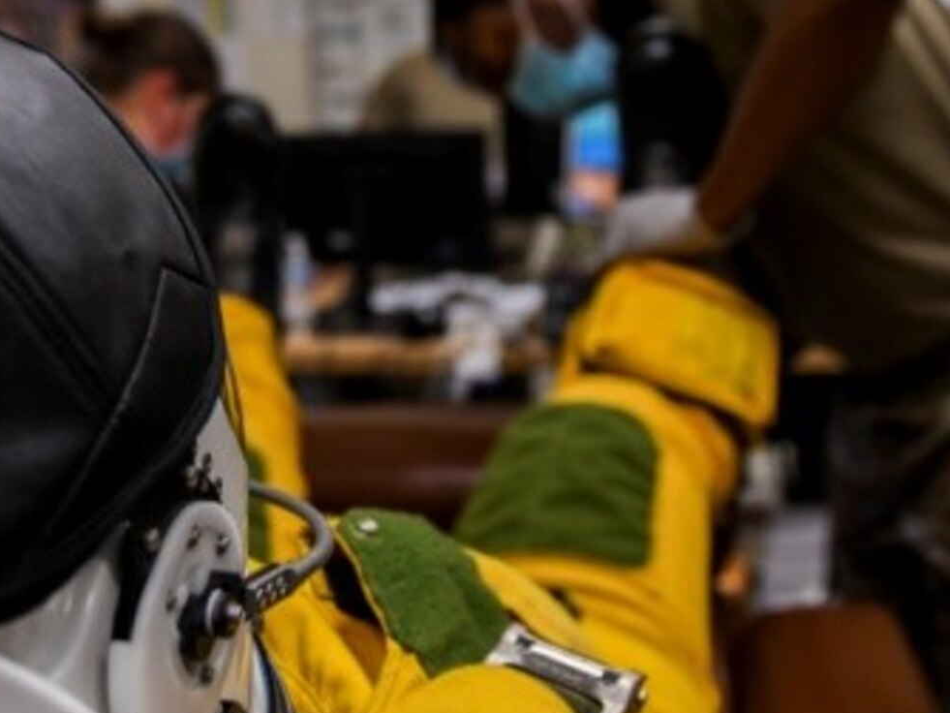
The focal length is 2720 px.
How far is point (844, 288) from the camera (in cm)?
343.8
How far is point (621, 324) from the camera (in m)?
3.19
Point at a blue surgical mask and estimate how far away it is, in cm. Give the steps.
Pixel: (562, 67)
Edge pixels: (517, 55), (616, 84)
Size in pixels = √((616 - 517)² + (84 - 55)²) = 103 px
True size ≈ 14.9 cm
Depth = focal length × true size / size in pixels = 2720 × 14.9 / 103 = 393.5 cm
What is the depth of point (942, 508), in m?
3.43
